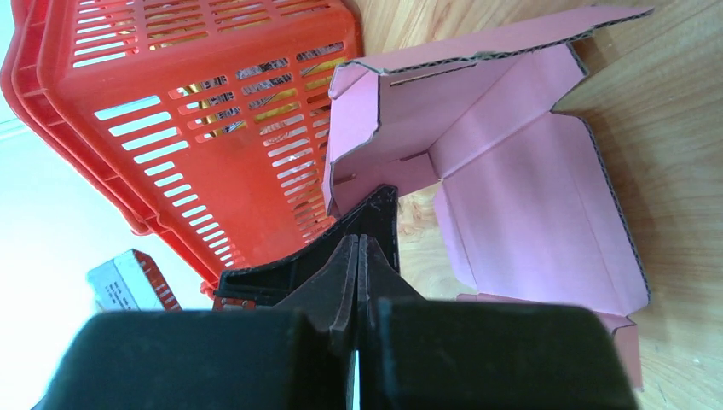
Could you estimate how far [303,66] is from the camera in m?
0.299

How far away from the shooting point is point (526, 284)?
19.2 cm

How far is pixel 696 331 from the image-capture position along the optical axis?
115mm

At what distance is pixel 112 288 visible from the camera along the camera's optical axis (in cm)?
17.7

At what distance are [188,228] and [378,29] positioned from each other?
25.7cm

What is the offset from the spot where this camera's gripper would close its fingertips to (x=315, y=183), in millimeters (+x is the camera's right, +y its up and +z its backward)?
(-42, 40, -267)

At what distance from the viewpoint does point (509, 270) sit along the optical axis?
20.4cm

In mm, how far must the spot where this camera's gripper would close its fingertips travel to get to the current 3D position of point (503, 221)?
94

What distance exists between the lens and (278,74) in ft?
0.963

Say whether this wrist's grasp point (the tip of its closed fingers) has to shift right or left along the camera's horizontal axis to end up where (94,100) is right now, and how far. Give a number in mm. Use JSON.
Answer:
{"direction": "left", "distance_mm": 170}

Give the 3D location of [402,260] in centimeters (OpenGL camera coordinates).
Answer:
(6.0, -7.6, -48.8)

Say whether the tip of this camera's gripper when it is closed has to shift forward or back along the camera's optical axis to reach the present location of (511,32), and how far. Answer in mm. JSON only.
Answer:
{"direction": "back", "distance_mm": 35}

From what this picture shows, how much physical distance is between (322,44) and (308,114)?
0.066 meters

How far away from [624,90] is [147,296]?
21.6 cm

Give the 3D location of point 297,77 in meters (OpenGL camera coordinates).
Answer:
(-0.050, 0.104, -0.303)

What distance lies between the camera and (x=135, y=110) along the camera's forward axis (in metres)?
0.261

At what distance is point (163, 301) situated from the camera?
196 mm

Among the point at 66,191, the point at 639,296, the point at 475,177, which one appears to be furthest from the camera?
the point at 66,191

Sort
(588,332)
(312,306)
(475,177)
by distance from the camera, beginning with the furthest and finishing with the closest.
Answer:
(475,177)
(312,306)
(588,332)

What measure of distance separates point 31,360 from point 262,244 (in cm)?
63.6

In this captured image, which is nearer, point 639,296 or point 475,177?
point 639,296

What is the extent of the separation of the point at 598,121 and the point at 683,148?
0.089 ft

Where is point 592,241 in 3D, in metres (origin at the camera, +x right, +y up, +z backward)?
(0.090, -0.015, -0.140)

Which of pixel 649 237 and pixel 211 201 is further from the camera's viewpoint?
pixel 211 201

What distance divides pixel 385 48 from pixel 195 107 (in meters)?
0.156

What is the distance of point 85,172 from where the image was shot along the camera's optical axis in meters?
0.264

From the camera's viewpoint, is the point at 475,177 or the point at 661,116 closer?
the point at 661,116
